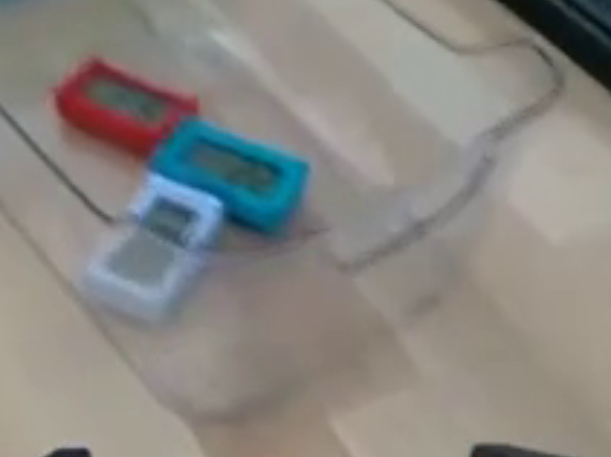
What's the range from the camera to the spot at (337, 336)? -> ~38.8 cm.
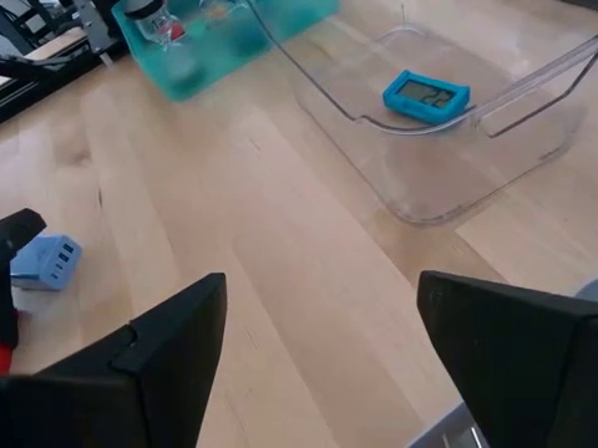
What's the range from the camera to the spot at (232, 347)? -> ~28.4 cm.
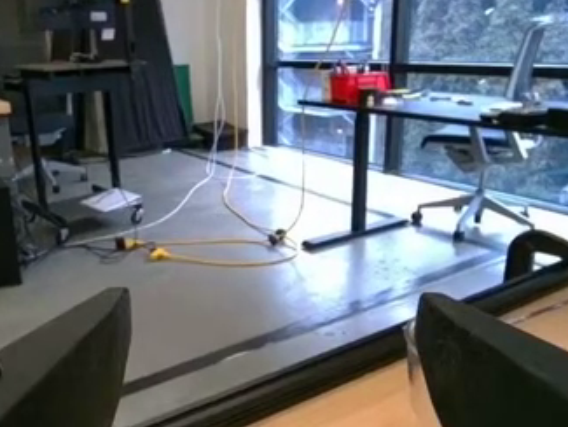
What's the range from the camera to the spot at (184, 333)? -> ~219.7 cm.
